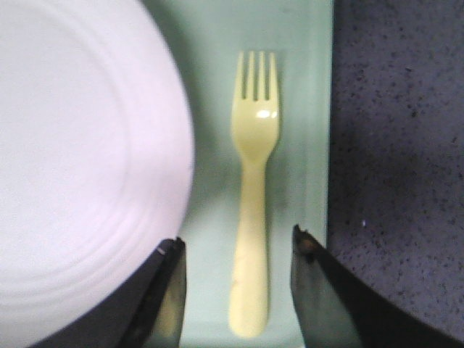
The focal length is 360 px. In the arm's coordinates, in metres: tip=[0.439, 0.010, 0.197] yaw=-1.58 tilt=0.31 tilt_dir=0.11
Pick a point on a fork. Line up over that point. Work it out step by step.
Fork: pixel (255, 108)
Spot straight below the gripper: (243, 216)
Gap right in the picture ≈ 0.008 m
Gap up in the picture ≈ 0.058 m
Picture right, in the arm's axes = (cos(yaw), sin(yaw)) = (cos(-1.58), sin(-1.58)) = (-0.009, -1.000)
Picture up, in the arm's axes = (-sin(yaw), cos(yaw)) = (1.000, -0.009)
Move = gap right × picture right + gap up × picture up = 0.008 × (-0.009, -1.000) + 0.058 × (1.000, -0.009) = (0.058, -0.009) m
Goal = tip + move = (0.439, 0.010) + (0.058, -0.009) = (0.497, 0.001) m
Length of the move = √(0.058² + (-0.009)²) = 0.059 m
Already lined up (within 0.02 m)? 0.059 ≥ 0.02, so no
